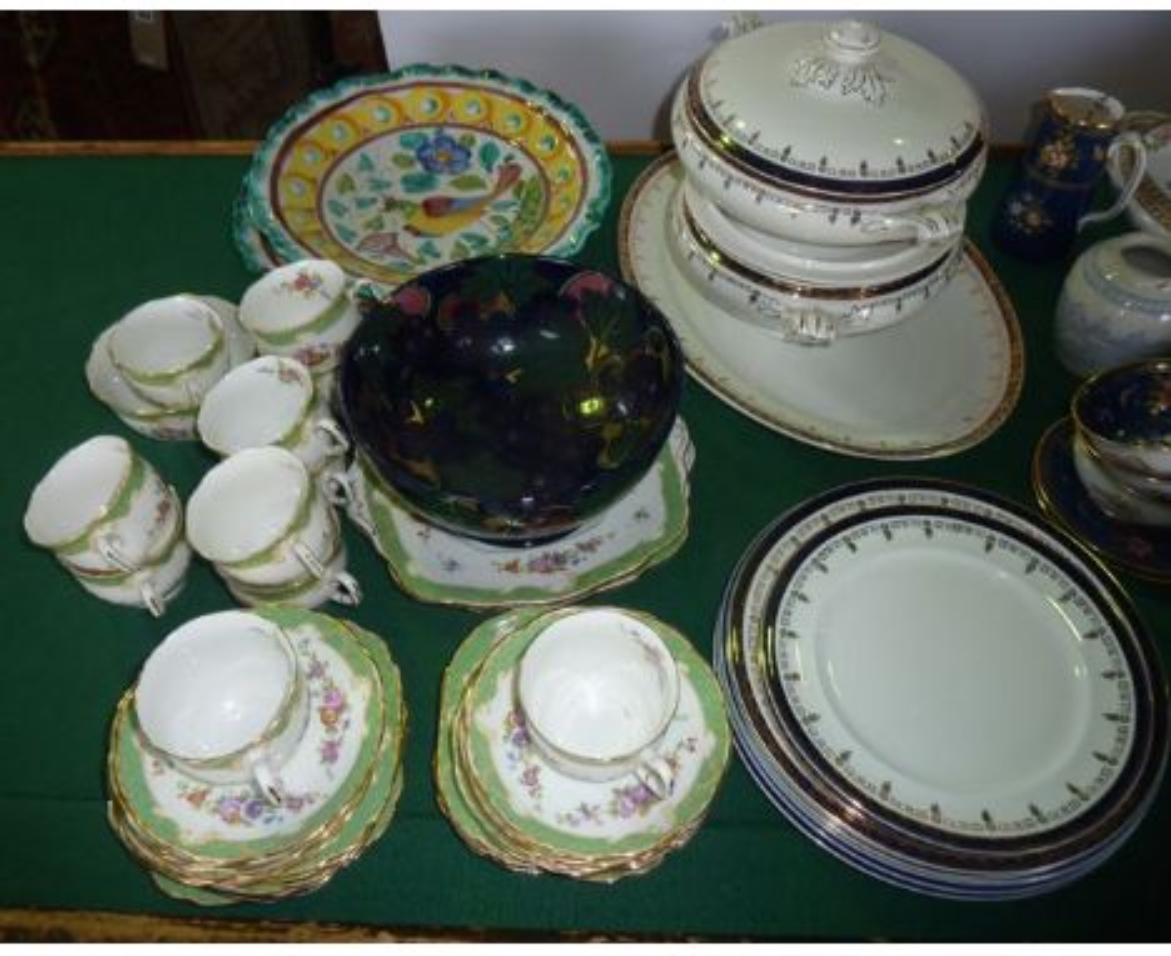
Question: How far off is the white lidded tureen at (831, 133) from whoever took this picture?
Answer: 90.5 cm

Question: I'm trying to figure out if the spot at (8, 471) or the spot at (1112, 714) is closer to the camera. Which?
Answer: The spot at (1112, 714)

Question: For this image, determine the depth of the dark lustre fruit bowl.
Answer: 98.2 cm

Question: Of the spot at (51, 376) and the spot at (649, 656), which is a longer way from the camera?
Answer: The spot at (51, 376)

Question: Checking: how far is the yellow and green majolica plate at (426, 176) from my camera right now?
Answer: 112.5 cm

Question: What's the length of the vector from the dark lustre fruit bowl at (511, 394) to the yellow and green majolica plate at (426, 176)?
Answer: 24.4 cm

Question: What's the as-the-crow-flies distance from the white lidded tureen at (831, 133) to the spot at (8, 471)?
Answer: 61.4 cm

